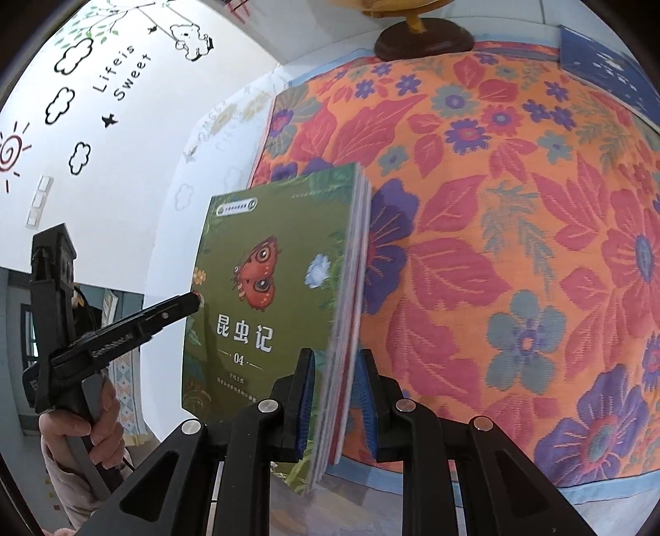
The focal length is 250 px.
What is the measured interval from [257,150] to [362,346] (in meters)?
0.278

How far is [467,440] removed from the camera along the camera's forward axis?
2.38 inches

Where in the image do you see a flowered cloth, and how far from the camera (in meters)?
(516,256), 0.134 meters

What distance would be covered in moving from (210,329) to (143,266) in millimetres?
1261

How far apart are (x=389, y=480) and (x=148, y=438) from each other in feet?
6.264

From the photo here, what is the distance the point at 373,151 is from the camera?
0.647 feet

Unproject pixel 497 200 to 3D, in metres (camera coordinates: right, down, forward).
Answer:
(0.116, -0.065, 0.143)

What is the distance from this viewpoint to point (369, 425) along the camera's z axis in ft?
0.247

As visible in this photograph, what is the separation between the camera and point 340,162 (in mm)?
213

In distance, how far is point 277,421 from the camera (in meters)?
0.072

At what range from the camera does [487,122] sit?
14.8cm

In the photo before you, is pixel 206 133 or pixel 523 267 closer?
pixel 523 267

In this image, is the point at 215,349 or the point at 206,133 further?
the point at 206,133

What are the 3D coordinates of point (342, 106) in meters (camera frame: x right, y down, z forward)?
(0.010, -0.200, 0.220)

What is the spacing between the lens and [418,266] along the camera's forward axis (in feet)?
0.550

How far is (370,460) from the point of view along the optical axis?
0.163m

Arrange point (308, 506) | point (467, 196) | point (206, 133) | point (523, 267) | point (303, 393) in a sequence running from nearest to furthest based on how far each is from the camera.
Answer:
1. point (303, 393)
2. point (523, 267)
3. point (467, 196)
4. point (308, 506)
5. point (206, 133)

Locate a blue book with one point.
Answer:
(606,70)

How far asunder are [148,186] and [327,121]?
51.64 inches
